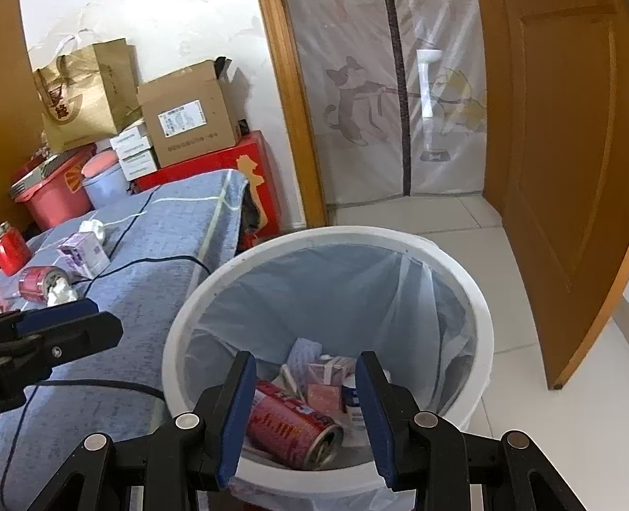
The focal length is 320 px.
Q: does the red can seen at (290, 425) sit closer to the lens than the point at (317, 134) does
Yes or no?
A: yes
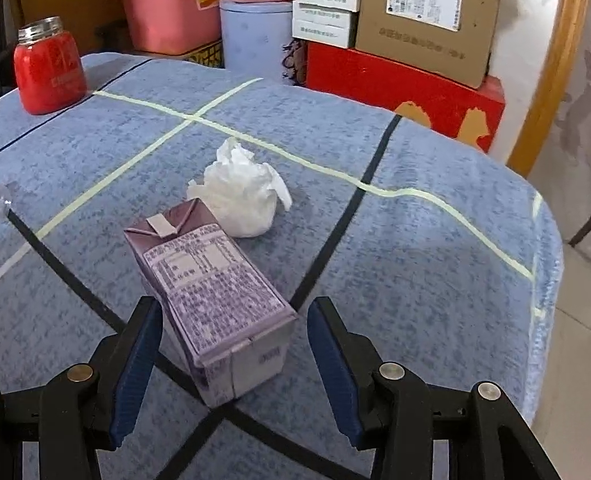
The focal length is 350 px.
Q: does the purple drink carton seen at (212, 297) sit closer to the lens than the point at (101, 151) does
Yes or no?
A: yes
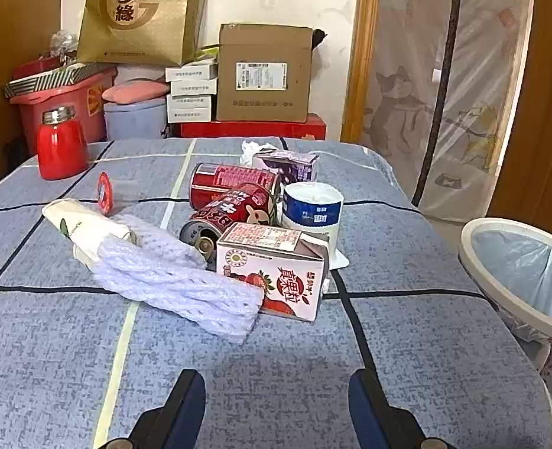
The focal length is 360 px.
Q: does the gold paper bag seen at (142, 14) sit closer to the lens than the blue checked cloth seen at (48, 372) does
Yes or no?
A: no
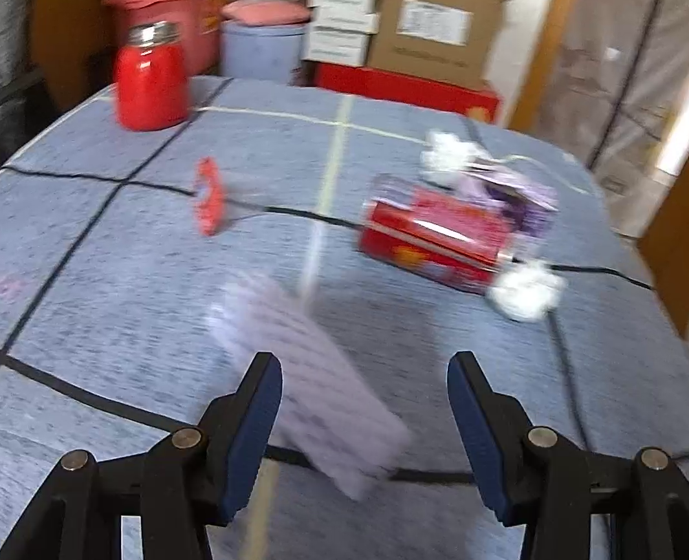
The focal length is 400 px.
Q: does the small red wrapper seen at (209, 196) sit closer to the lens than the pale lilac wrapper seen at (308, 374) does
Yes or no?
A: no
